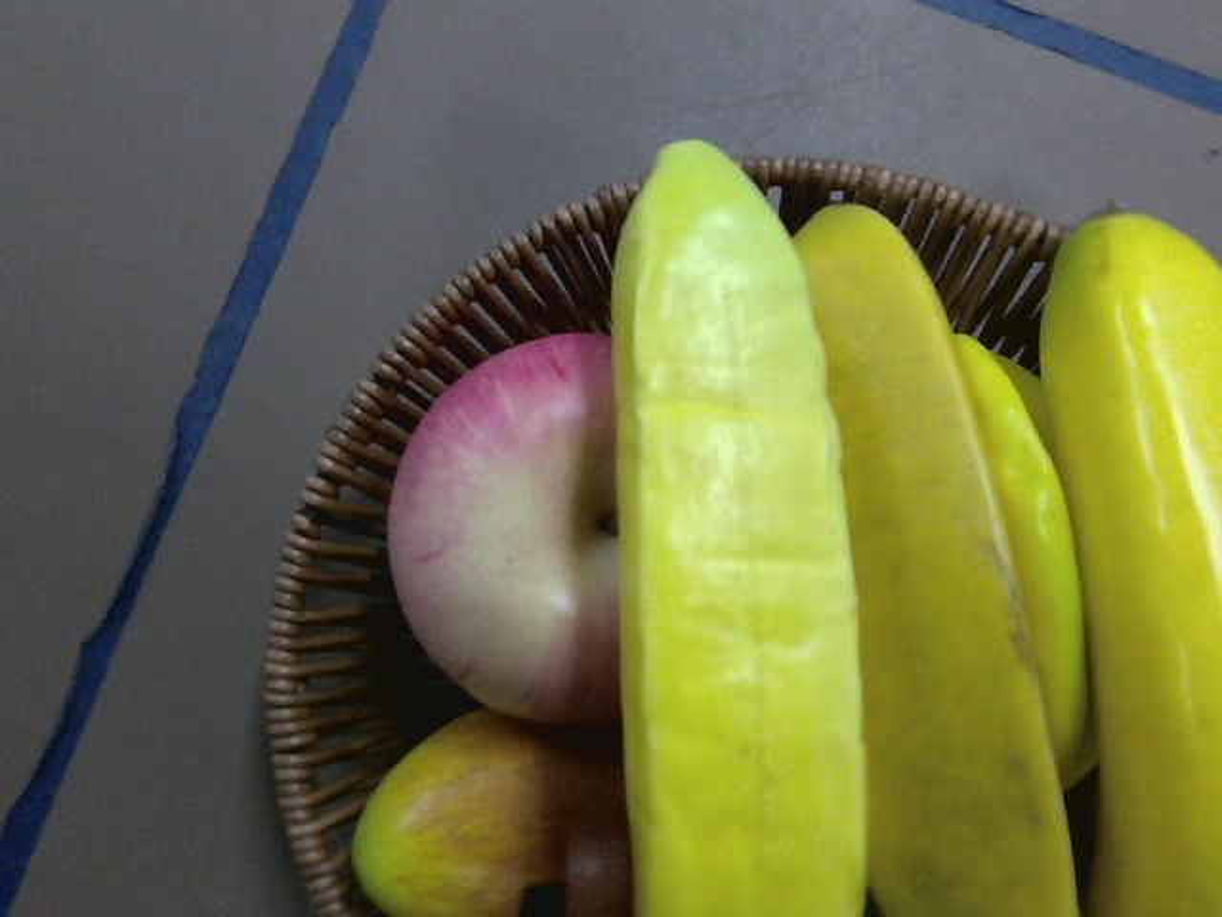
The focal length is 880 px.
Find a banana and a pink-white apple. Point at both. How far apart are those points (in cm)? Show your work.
Banana: at (969, 831), depth ~ 13.1 cm
Pink-white apple: at (503, 497), depth ~ 15.8 cm
Gap across the image ~ 8.7 cm
Depth gap = 15.8 - 13.1 = 2.7 cm
Distance = sqrt(gap across the image**2 + depth gap**2) = sqrt(8.7**2 + 2.7**2) = 9.1 cm
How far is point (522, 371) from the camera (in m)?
0.169
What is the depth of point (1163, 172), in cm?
25.2
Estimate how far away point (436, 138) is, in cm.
24.7
